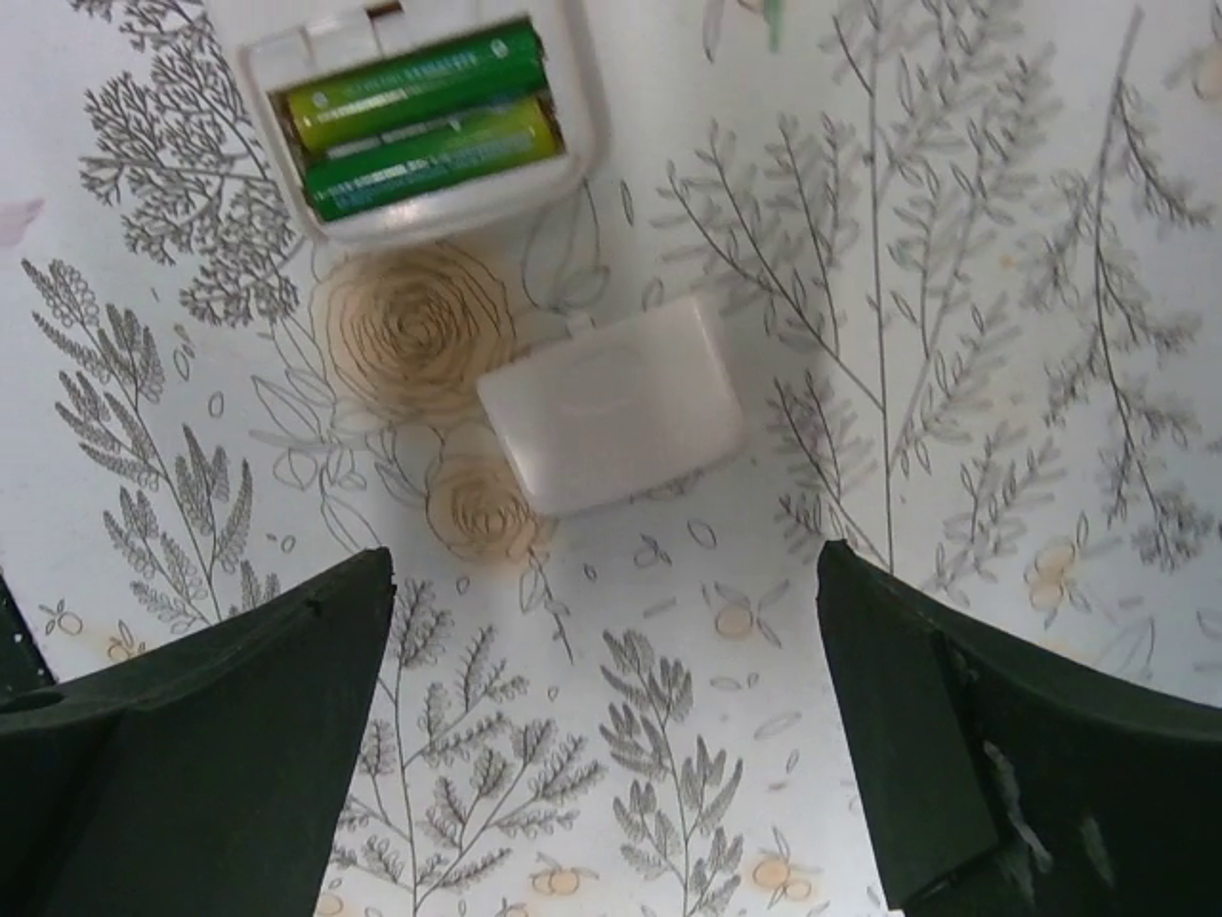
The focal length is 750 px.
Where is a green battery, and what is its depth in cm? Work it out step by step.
Location: (440, 81)
Endpoints: (291, 123), (541, 53)
Size in pixels = √((541 − 291)² + (123 − 53)²) = 260 px
True size ≈ 4.3 cm
Depth = focal length × true size ÷ size in pixels = 750 × 4.3 ÷ 260 = 12.4 cm
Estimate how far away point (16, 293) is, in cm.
14.6
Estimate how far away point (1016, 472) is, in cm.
16.7
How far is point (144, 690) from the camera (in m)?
0.078
